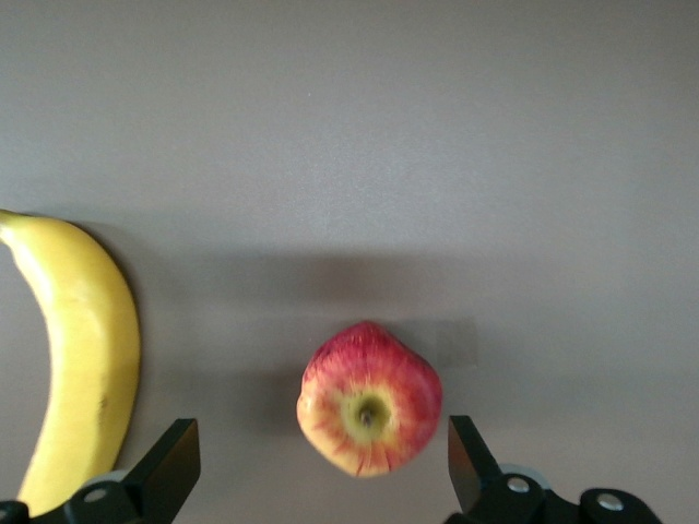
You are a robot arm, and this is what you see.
Would a 30 mm slot accommodate the apple widthwise? No
